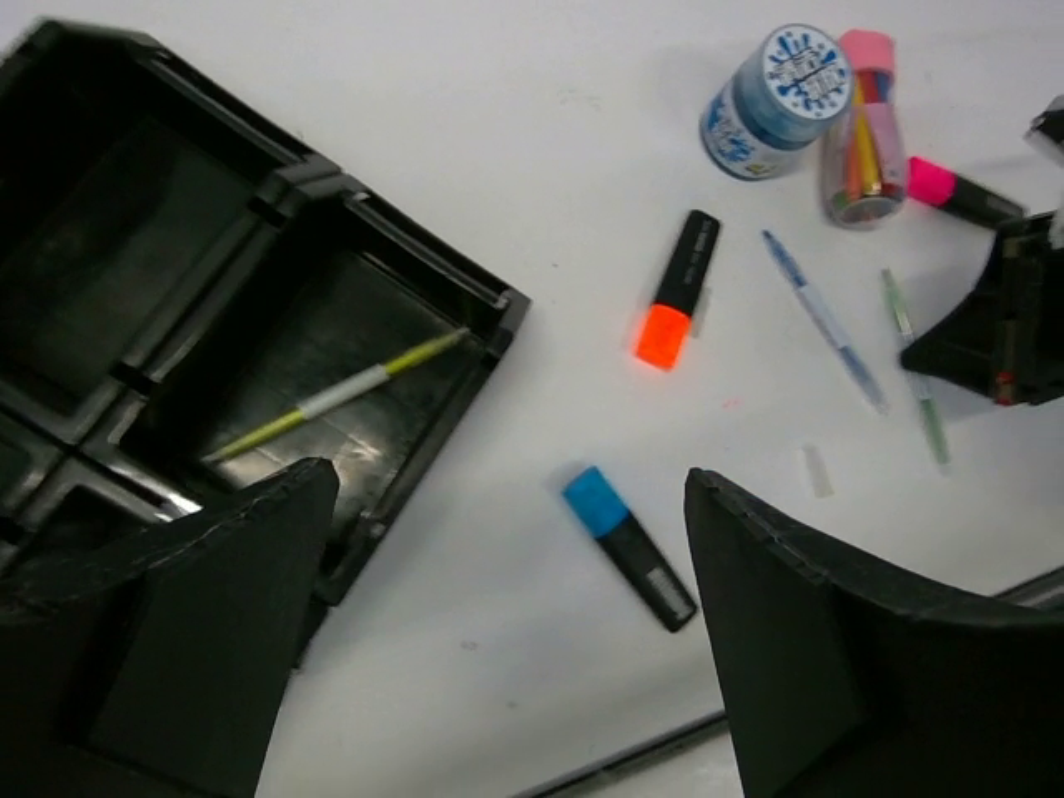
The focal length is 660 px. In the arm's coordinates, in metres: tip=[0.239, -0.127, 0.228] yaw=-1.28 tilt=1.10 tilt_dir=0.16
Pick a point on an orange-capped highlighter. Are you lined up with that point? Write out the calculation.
Orange-capped highlighter: at (667, 325)
Where the gripper would land if lowered straight down: (425, 510)
Gap right in the picture ≈ 0.136 m
Gap up in the picture ≈ 0.111 m
Picture right, in the arm's axes = (cos(yaw), sin(yaw)) = (cos(-1.28), sin(-1.28)) = (0.287, -0.958)
Picture up, in the arm's axes = (-sin(yaw), cos(yaw)) = (0.958, 0.287)
Move = gap right · picture right + gap up · picture up = 0.136 · (0.287, -0.958) + 0.111 · (0.958, 0.287) = (0.145, -0.098) m
Goal = tip + move = (0.239, -0.127) + (0.145, -0.098) = (0.384, -0.225) m
Distance to move = √(0.145² + (-0.098)²) = 0.175 m
Lined up (within 0.02 m)? 0.175 ≥ 0.02, so no
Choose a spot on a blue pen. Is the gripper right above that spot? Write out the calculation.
Blue pen: at (810, 298)
Where the gripper would land if lowered straight down: (425, 510)
Gap right in the picture ≈ 0.246 m
Gap up in the picture ≈ 0.141 m
Picture right, in the arm's axes = (cos(yaw), sin(yaw)) = (cos(-1.28), sin(-1.28)) = (0.287, -0.958)
Picture up, in the arm's axes = (-sin(yaw), cos(yaw)) = (0.958, 0.287)
Move = gap right · picture right + gap up · picture up = 0.246 · (0.287, -0.958) + 0.141 · (0.958, 0.287) = (0.206, -0.195) m
Goal = tip + move = (0.239, -0.127) + (0.206, -0.195) = (0.445, -0.322) m
Distance to move = √(0.206² + (-0.195)²) = 0.284 m
Lined up (within 0.02 m)? 0.284 ≥ 0.02, so no
